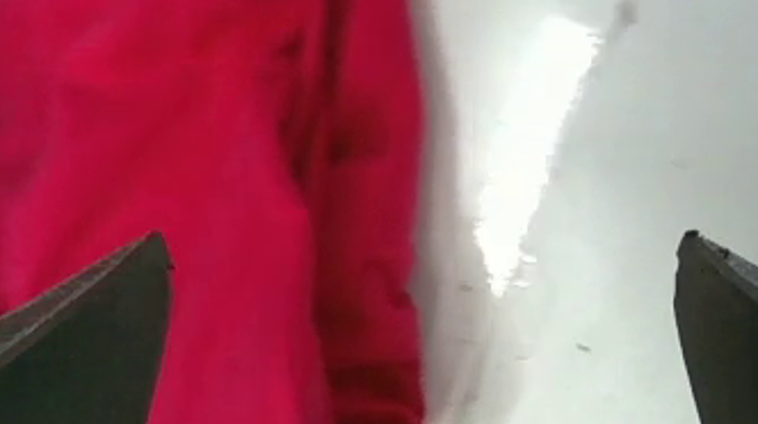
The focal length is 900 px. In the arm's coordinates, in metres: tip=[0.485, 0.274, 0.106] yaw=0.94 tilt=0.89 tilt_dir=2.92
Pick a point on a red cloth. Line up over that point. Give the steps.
Red cloth: pixel (174, 55)
Spot straight below the gripper: (577, 195)
Offset right in the image ≈ -0.099 m
Offset up in the image ≈ 0.037 m
Image right, in the arm's axes = (cos(yaw), sin(yaw)) = (cos(0.94), sin(0.94)) = (0.590, 0.808)
Image up, in the arm's axes = (-sin(yaw), cos(yaw)) = (-0.808, 0.590)
Move = offset right × image right + offset up × image up = -0.099 × (0.590, 0.808) + 0.037 × (-0.808, 0.590) = (-0.088, -0.058) m
New position = tip + move = (0.485, 0.274) + (-0.088, -0.058) = (0.397, 0.216) m
Length of the move = √((-0.088)² + (-0.058)²) = 0.105 m
Lined up before the move (within 0.02 m)? 0.105 ≥ 0.02, so no
